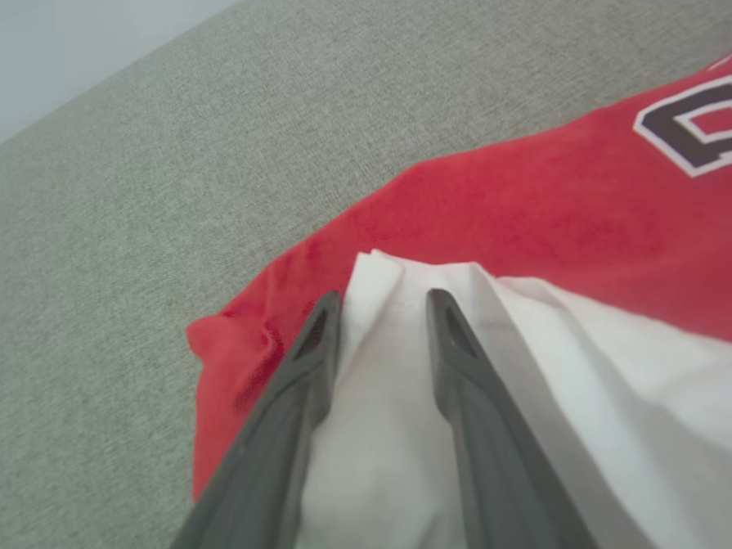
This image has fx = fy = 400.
The spot at pixel [17, 38] is at a depth of 33.7 centimeters.
The spot at pixel [349, 407] is at a depth of 9.6 centimeters.
The spot at pixel [424, 308] is at a depth of 10.8 centimeters.
